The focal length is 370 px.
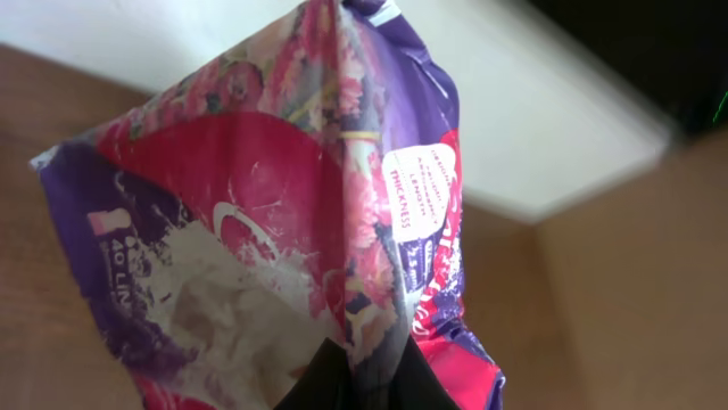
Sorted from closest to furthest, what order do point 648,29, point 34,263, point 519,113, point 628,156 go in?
1. point 34,263
2. point 648,29
3. point 519,113
4. point 628,156

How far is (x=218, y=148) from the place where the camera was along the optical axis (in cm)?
10.8

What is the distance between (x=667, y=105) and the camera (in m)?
0.705

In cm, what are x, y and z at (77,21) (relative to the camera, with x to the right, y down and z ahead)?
(-35.7, -22.8, 45.2)

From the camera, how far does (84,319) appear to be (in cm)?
41.3

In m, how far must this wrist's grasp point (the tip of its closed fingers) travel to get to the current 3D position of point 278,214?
0.038

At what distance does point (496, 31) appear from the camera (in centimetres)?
53.2

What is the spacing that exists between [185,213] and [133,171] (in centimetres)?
3.0

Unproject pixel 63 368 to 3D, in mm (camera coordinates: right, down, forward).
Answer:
(-321, 172, 386)

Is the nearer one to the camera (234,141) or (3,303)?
(234,141)

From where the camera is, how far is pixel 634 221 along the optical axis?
860 millimetres

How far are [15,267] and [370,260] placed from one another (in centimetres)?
50.8

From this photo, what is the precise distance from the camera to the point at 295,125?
92 mm

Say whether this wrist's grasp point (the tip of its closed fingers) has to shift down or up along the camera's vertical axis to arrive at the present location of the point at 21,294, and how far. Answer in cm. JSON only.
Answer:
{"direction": "down", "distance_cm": 6.2}

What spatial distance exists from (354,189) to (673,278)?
0.971 meters

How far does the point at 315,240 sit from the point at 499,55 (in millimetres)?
577

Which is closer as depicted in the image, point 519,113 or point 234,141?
point 234,141

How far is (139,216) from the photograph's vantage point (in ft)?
0.416

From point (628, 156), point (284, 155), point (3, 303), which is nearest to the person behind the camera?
point (284, 155)

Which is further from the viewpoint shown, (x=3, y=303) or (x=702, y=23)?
(x=702, y=23)

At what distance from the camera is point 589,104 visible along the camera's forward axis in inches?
26.74

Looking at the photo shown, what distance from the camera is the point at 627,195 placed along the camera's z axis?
88.2cm

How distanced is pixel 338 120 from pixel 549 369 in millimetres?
994

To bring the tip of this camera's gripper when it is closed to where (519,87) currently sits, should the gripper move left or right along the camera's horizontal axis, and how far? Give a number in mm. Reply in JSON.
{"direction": "right", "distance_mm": 261}

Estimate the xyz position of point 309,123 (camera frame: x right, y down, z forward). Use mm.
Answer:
(-14, -20, 89)

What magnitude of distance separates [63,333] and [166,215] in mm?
406

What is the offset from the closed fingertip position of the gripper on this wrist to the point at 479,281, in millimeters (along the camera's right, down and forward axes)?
(263, 144, 762)
